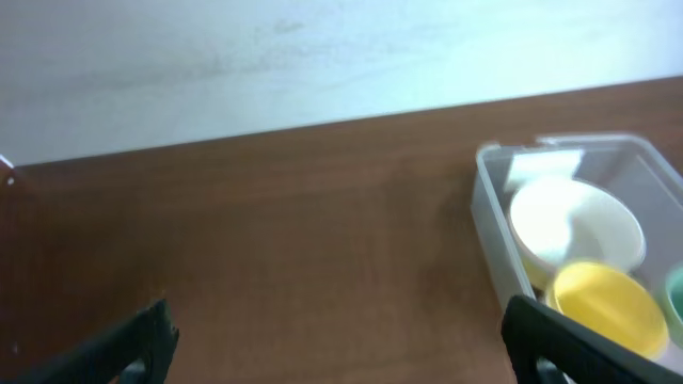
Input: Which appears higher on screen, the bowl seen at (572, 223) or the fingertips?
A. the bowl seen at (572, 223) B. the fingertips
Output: A.
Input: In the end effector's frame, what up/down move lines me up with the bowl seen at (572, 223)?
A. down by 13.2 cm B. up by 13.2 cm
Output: A.
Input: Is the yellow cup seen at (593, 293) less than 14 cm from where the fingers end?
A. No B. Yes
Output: A.
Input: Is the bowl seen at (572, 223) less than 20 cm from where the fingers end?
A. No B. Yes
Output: A.
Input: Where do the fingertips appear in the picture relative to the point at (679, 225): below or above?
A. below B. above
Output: A.
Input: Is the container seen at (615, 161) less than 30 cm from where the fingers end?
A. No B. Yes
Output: A.
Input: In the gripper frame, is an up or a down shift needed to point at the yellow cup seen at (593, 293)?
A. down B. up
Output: A.
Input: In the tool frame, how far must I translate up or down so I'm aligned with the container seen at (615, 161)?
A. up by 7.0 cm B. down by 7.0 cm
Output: B.
